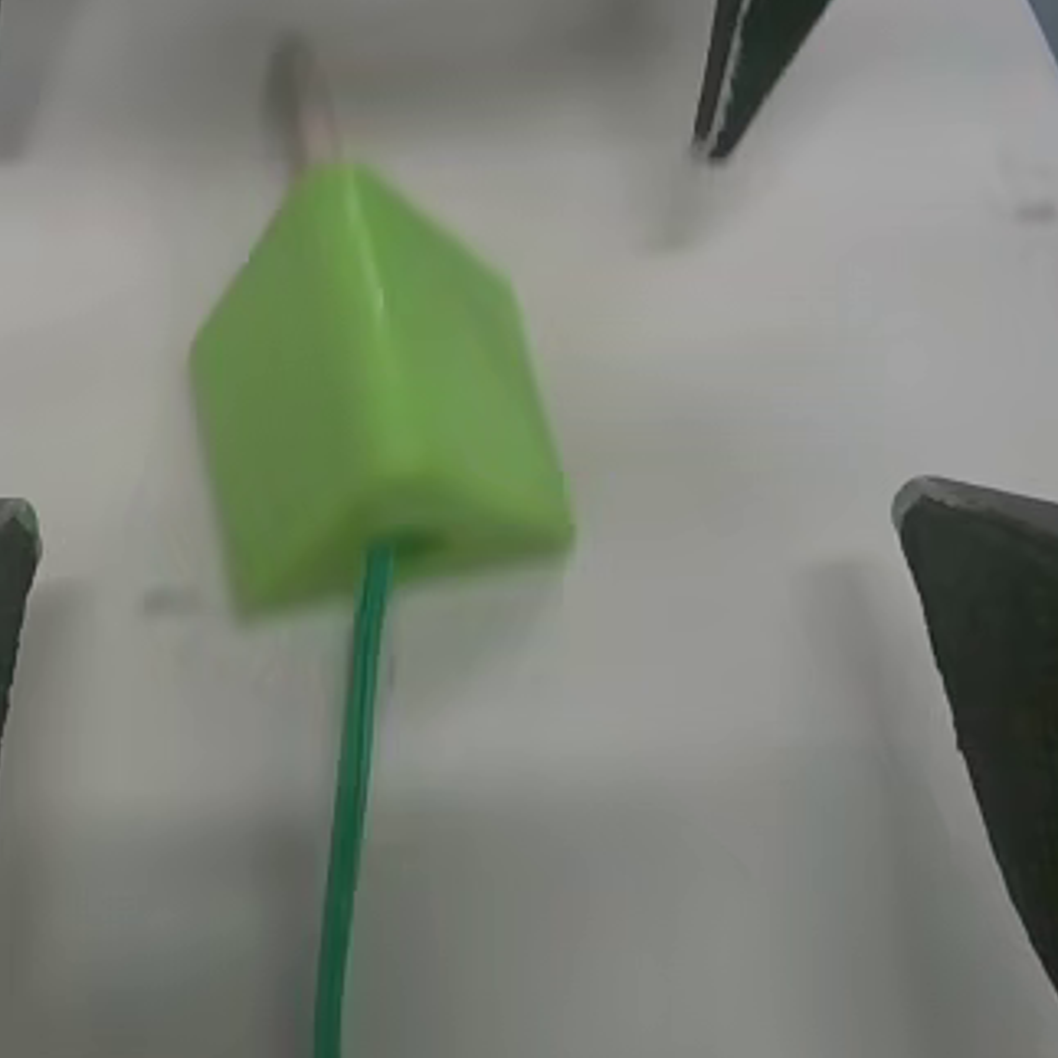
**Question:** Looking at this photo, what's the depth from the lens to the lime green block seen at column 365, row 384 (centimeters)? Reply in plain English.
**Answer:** The lime green block seen at column 365, row 384 sits 10cm from the camera.

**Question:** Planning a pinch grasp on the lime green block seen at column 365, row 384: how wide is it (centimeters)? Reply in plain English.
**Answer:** The lime green block seen at column 365, row 384 measures 3cm across.

